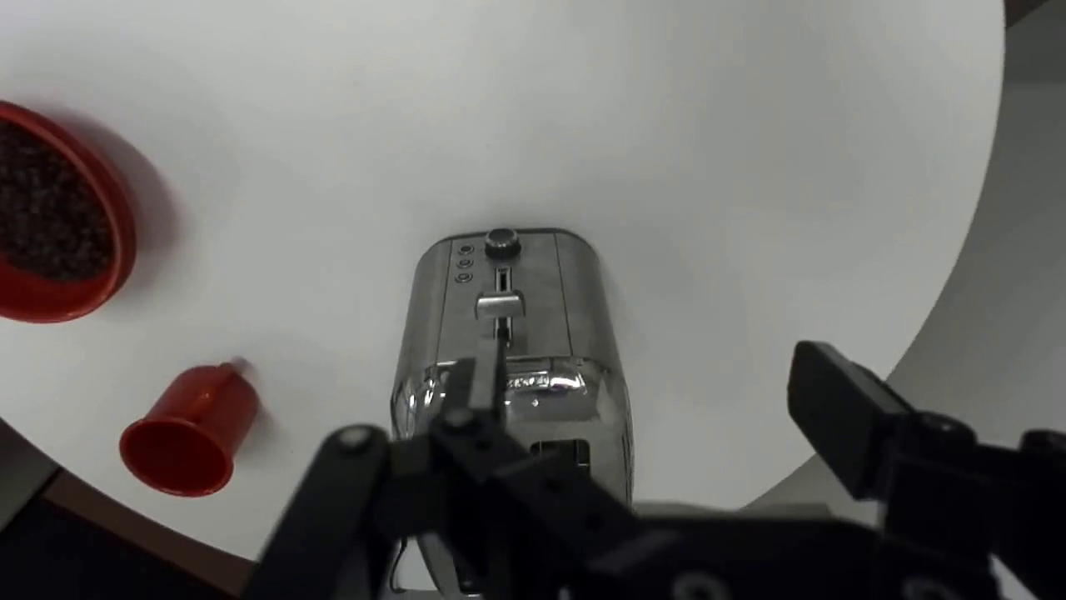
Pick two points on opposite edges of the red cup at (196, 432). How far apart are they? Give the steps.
True span ≈ 8.6 cm
Opposite edges: (161, 397), (232, 469)
Span in the image = sqrt((232 - 161)^2 + (469 - 397)^2) = 101 px
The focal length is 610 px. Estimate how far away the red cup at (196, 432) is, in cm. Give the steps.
Depth = focal length * true span / span in the image = 610 * 8.6 / 101 = 51.9 cm
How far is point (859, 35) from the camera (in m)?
0.43
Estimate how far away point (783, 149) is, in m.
0.47
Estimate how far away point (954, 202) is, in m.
0.49
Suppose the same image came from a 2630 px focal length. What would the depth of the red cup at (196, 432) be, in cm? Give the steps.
Depth = focal length * true span / span in the image = 2630 * 8.6 / 101 = 223.9 cm
